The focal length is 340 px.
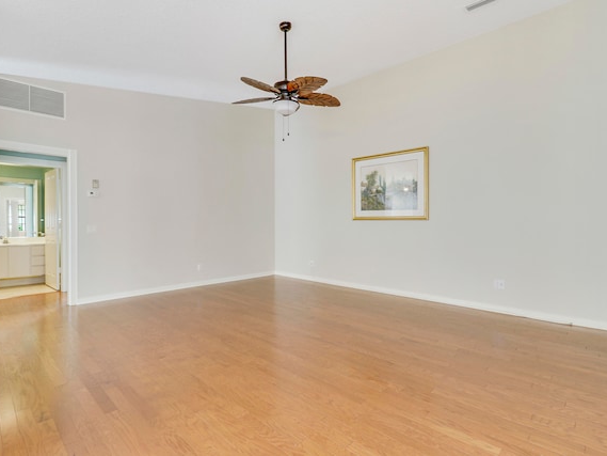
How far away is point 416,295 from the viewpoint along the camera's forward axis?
5127mm

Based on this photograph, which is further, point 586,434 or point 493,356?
point 493,356

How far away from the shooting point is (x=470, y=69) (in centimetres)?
454

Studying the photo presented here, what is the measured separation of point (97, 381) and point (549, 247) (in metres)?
4.68

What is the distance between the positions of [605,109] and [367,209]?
3.05m

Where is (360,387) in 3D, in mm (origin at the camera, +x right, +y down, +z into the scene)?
(404, 1144, 2492)

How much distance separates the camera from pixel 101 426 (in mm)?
1984

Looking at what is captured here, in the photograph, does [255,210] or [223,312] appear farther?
[255,210]

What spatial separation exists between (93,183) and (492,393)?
17.8ft

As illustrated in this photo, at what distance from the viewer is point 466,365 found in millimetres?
2855

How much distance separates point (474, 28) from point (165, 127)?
468cm

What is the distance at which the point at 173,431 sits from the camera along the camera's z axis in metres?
1.95

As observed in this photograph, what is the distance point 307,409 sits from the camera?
2205 millimetres

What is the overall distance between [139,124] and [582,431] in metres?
6.11

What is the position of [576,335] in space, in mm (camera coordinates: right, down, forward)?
(2743, 1084, 3550)

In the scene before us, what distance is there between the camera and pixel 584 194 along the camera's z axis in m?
3.78

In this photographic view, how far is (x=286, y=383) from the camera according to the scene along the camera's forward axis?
2.54 meters

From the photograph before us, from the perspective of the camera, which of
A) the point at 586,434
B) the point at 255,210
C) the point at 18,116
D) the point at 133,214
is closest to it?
the point at 586,434

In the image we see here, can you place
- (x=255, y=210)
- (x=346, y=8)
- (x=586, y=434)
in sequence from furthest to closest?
(x=255, y=210), (x=346, y=8), (x=586, y=434)

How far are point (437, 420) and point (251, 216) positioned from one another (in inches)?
210

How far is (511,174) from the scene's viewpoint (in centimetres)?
424

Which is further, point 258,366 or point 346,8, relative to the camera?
point 346,8

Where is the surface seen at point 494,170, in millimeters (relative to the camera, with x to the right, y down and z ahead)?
(2380, -720, 4376)
